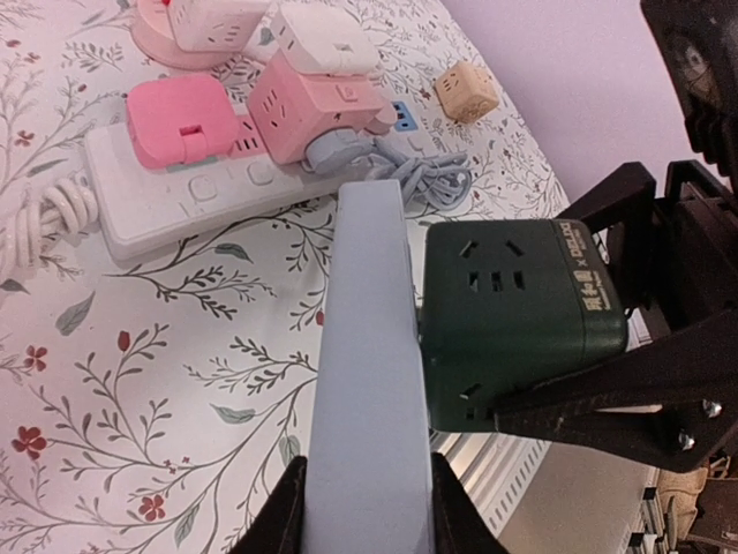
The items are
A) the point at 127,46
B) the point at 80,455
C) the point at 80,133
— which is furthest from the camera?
the point at 127,46

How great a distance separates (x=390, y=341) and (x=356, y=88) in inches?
7.48

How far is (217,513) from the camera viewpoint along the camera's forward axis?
189mm

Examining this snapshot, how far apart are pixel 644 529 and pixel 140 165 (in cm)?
95.1

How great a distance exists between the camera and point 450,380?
0.101 meters

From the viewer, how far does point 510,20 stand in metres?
0.593

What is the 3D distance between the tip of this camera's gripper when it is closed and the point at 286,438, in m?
0.156

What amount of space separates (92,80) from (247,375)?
0.784ft

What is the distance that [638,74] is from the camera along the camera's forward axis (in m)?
0.501

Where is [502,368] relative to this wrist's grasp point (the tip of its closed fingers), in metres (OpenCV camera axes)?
(0.035, -0.027, 0.003)

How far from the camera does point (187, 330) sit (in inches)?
8.50

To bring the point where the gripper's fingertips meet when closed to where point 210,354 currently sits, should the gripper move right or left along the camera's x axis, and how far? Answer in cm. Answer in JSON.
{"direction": "left", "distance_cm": 9.3}

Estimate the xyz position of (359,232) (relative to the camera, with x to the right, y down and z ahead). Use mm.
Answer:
(-2, -14, 144)

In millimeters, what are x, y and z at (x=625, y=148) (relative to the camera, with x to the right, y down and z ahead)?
(466, -221, 576)

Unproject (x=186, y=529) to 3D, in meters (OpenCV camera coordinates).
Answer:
(-0.102, 0.147, 0.175)

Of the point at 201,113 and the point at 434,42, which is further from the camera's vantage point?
the point at 434,42

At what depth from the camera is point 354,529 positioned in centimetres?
6.5

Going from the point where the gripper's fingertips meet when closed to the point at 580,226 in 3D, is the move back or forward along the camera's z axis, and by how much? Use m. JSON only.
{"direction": "forward", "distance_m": 0.022}

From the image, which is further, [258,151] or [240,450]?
[258,151]

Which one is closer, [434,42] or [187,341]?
[187,341]

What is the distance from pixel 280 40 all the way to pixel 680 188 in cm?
22.1

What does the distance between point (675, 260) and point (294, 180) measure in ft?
0.736

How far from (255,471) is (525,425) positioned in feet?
0.577

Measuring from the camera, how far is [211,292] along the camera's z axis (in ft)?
0.761

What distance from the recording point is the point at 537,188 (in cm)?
55.8

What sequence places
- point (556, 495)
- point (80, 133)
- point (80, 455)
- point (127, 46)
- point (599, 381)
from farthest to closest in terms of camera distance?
point (556, 495), point (127, 46), point (80, 133), point (80, 455), point (599, 381)

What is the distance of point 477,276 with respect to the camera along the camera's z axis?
107mm
